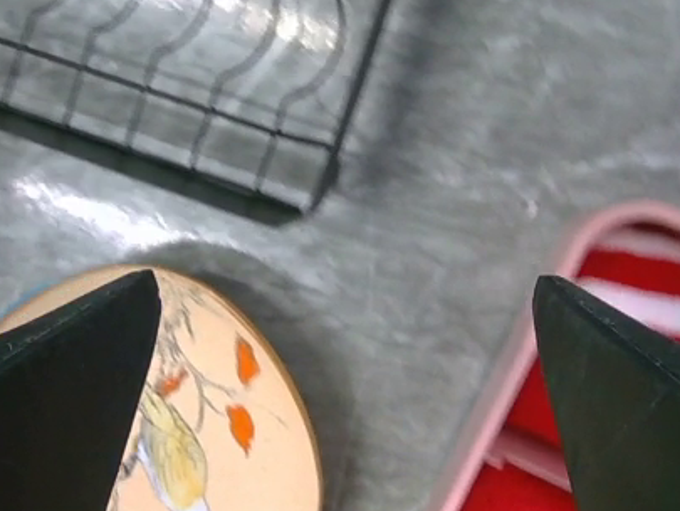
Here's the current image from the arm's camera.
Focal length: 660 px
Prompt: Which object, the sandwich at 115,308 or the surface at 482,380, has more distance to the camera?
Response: I don't see a sandwich.

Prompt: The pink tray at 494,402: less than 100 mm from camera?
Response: Nope.

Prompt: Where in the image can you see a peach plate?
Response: 202,481

